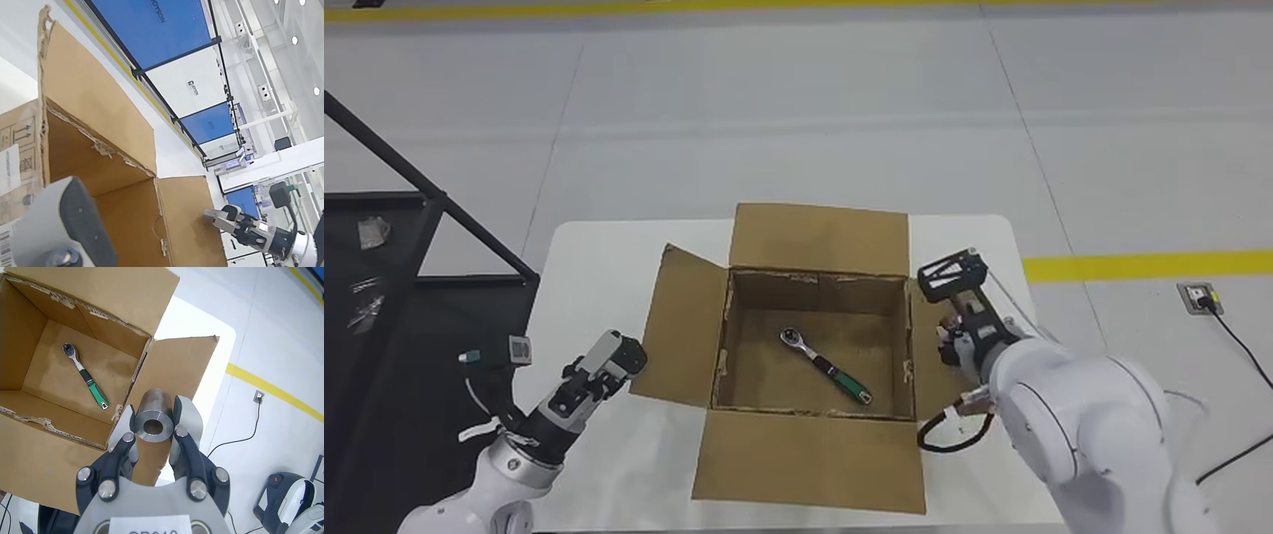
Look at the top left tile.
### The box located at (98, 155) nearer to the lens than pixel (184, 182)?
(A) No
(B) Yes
(B) Yes

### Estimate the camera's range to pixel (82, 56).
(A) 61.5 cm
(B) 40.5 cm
(B) 40.5 cm

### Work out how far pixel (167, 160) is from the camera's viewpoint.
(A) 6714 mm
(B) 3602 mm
(B) 3602 mm

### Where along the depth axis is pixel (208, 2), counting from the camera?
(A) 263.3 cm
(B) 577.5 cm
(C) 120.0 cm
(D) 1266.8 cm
(A) 263.3 cm

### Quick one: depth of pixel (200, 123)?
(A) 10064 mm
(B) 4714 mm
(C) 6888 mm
(B) 4714 mm

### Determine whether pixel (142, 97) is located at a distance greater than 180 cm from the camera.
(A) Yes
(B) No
(A) Yes

